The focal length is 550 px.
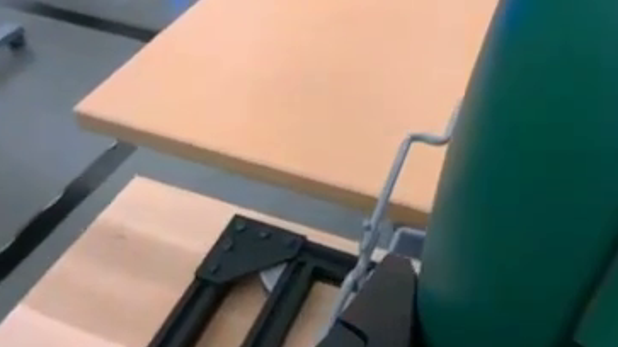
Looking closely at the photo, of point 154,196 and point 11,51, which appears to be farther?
point 11,51

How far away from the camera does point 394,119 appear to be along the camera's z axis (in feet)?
1.638

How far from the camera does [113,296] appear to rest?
0.535 metres

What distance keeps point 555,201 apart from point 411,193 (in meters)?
0.375

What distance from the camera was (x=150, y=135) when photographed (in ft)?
1.659

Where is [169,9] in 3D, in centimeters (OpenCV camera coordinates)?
(-53.4, -63.5, 220.6)

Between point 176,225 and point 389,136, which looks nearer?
point 389,136

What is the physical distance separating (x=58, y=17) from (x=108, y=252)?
74.65 inches

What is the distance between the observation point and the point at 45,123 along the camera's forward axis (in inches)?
68.45

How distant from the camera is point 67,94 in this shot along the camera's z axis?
6.035 ft

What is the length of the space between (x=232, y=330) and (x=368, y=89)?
0.260m

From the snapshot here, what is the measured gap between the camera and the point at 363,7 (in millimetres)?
647

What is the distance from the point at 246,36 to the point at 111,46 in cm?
157.6

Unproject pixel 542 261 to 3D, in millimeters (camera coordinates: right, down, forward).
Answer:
(26, 10, 60)

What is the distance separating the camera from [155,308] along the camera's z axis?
52.2 cm

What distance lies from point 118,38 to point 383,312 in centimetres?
216.4

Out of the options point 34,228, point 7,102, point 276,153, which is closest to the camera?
point 276,153

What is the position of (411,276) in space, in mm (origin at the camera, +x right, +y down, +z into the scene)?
(17, 17, 92)

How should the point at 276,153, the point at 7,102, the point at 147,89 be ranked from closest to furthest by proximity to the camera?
the point at 276,153 → the point at 147,89 → the point at 7,102

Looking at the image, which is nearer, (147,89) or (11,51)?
(147,89)

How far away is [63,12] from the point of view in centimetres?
221.0

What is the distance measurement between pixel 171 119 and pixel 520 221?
476mm

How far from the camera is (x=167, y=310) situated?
20.47 inches
